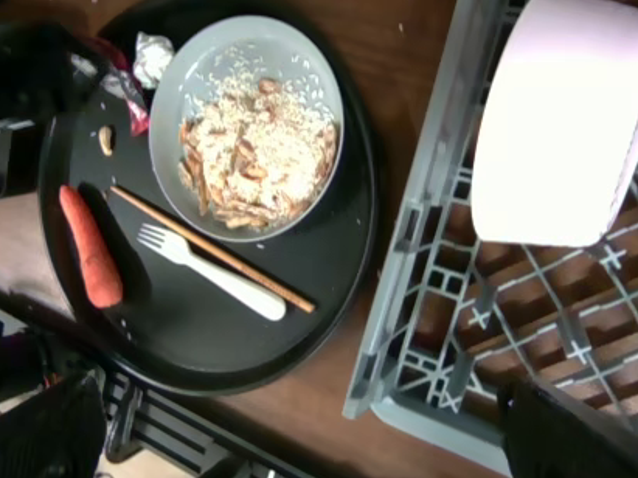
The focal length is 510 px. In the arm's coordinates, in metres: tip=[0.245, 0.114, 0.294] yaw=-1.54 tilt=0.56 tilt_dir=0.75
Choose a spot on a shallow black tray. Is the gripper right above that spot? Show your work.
Shallow black tray: pixel (204, 348)
Spot straight below the gripper: (463, 258)
Gap right in the picture ≈ -0.232 m
Gap up in the picture ≈ -0.094 m
Picture right, in the arm's axes = (cos(yaw), sin(yaw)) = (cos(-1.54), sin(-1.54)) = (0.031, -1.000)
Picture up, in the arm's axes = (-sin(yaw), cos(yaw)) = (1.000, 0.031)
Move = gap right * picture right + gap up * picture up = -0.232 * (0.031, -1.000) + (-0.094) * (1.000, 0.031) = (-0.101, 0.229) m
Target = tip + move = (0.245, 0.114) + (-0.101, 0.229) = (0.144, 0.343) m
Length of the move = sqrt((-0.101)^2 + 0.229^2) = 0.250 m
Lined up (within 0.02 m)? 0.250 >= 0.02, so no
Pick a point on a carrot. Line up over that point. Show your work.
Carrot: pixel (100, 273)
Spot straight below the gripper: (463, 258)
Gap right in the picture ≈ -0.334 m
Gap up in the picture ≈ -0.027 m
Picture right, in the arm's axes = (cos(yaw), sin(yaw)) = (cos(-1.54), sin(-1.54)) = (0.031, -1.000)
Picture up, in the arm's axes = (-sin(yaw), cos(yaw)) = (1.000, 0.031)
Move = gap right * picture right + gap up * picture up = -0.334 * (0.031, -1.000) + (-0.027) * (1.000, 0.031) = (-0.037, 0.333) m
Target = tip + move = (0.245, 0.114) + (-0.037, 0.333) = (0.208, 0.447) m
Length of the move = sqrt((-0.037)^2 + 0.333^2) = 0.335 m
Lined up before moving (within 0.02 m)? 0.335 >= 0.02, so no
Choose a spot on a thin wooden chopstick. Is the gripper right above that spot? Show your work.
Thin wooden chopstick: pixel (196, 239)
Spot straight below the gripper: (463, 258)
Gap right in the picture ≈ -0.236 m
Gap up in the picture ≈ 0.008 m
Picture right, in the arm's axes = (cos(yaw), sin(yaw)) = (cos(-1.54), sin(-1.54)) = (0.031, -1.000)
Picture up, in the arm's axes = (-sin(yaw), cos(yaw)) = (1.000, 0.031)
Move = gap right * picture right + gap up * picture up = -0.236 * (0.031, -1.000) + 0.008 * (1.000, 0.031) = (0.001, 0.236) m
Target = tip + move = (0.245, 0.114) + (0.001, 0.236) = (0.246, 0.350) m
Length of the move = sqrt(0.001^2 + 0.236^2) = 0.236 m
Lined up (within 0.02 m)? 0.236 >= 0.02, so no
